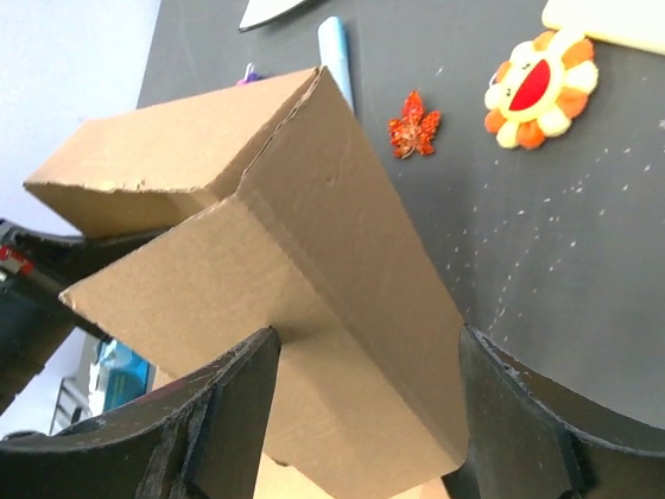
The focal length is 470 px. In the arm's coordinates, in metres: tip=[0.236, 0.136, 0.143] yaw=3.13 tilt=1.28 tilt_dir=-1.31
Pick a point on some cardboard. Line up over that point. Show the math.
Cardboard: pixel (293, 239)
Going straight down, the gripper lands at: (537, 369)
Gap right in the picture ≈ 0.001 m
Gap up in the picture ≈ 0.024 m
Picture right, in the arm's axes = (cos(yaw), sin(yaw)) = (cos(3.13), sin(3.13)) = (-1.000, 0.012)
Picture up, in the arm's axes = (-sin(yaw), cos(yaw)) = (-0.012, -1.000)
Move = gap right × picture right + gap up × picture up = 0.001 × (-1.000, 0.012) + 0.024 × (-0.012, -1.000) = (-0.001, -0.024) m
Goal = tip + move = (0.236, 0.136) + (-0.001, -0.024) = (0.235, 0.112) m
Distance to move = √((-0.001)² + (-0.024)²) = 0.024 m
Lined up before moving (within 0.02 m)? 0.024 ≥ 0.02, so no
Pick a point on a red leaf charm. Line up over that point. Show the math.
Red leaf charm: pixel (412, 132)
Going straight down, the gripper lands at: (537, 369)
Gap right in the picture ≈ -0.068 m
Gap up in the picture ≈ 0.165 m
Picture right, in the arm's axes = (cos(yaw), sin(yaw)) = (cos(3.13), sin(3.13)) = (-1.000, 0.012)
Picture up, in the arm's axes = (-sin(yaw), cos(yaw)) = (-0.012, -1.000)
Move = gap right × picture right + gap up × picture up = -0.068 × (-1.000, 0.012) + 0.165 × (-0.012, -1.000) = (0.066, -0.166) m
Goal = tip + move = (0.236, 0.136) + (0.066, -0.166) = (0.302, -0.030) m
Distance to move = √(0.066² + (-0.166)²) = 0.179 m
Lined up before moving (within 0.02 m)? 0.179 ≥ 0.02, so no
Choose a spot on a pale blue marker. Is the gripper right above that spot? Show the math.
Pale blue marker: pixel (330, 32)
Going straight down, the gripper lands at: (537, 369)
Gap right in the picture ≈ -0.139 m
Gap up in the picture ≈ 0.286 m
Picture right, in the arm's axes = (cos(yaw), sin(yaw)) = (cos(3.13), sin(3.13)) = (-1.000, 0.012)
Picture up, in the arm's axes = (-sin(yaw), cos(yaw)) = (-0.012, -1.000)
Move = gap right × picture right + gap up × picture up = -0.139 × (-1.000, 0.012) + 0.286 × (-0.012, -1.000) = (0.136, -0.288) m
Goal = tip + move = (0.236, 0.136) + (0.136, -0.288) = (0.372, -0.152) m
Distance to move = √(0.136² + (-0.288)²) = 0.318 m
Lined up (within 0.02 m)? 0.318 ≥ 0.02, so no
